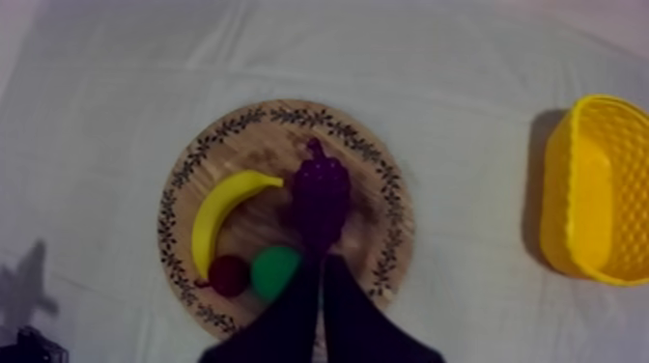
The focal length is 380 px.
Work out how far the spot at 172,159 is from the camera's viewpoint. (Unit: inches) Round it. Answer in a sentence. The depth is 18 inches.
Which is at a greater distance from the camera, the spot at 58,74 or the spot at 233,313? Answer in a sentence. The spot at 58,74 is the farther one.
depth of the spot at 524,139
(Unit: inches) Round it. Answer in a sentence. It's 18 inches away.
